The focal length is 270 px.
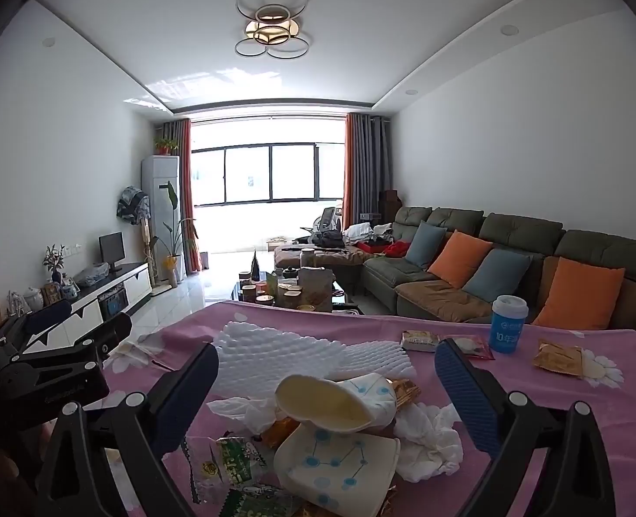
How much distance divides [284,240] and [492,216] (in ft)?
10.760

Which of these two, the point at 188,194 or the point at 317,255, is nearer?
the point at 317,255

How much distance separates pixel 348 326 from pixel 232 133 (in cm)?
411.0

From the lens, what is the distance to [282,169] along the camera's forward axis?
13.967 feet

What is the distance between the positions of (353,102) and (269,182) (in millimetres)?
1969

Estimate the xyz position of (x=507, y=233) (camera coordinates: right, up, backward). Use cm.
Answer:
(111.0, 16.3, -128.8)

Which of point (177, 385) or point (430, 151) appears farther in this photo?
point (430, 151)

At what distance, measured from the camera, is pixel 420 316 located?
1321 millimetres

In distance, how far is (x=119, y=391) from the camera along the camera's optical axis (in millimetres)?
207

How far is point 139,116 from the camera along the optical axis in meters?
2.323

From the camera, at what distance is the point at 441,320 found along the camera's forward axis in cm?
107.4

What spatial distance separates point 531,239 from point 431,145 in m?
1.603

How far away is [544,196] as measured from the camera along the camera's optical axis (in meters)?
1.095

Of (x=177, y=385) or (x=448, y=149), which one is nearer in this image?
(x=177, y=385)

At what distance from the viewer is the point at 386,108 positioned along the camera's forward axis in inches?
113.23

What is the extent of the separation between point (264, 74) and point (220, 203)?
247.9cm

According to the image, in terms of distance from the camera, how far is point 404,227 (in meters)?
2.522

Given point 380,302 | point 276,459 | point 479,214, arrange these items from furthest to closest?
1. point 380,302
2. point 479,214
3. point 276,459

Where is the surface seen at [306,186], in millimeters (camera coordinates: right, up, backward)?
(-189, 1211, -4369)

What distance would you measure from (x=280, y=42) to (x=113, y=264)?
2376 mm

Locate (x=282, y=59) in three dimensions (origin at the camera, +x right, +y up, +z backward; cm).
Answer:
(-32.8, 179.2, -190.9)

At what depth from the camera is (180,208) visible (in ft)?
9.686

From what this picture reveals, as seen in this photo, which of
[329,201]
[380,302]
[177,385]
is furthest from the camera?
[329,201]
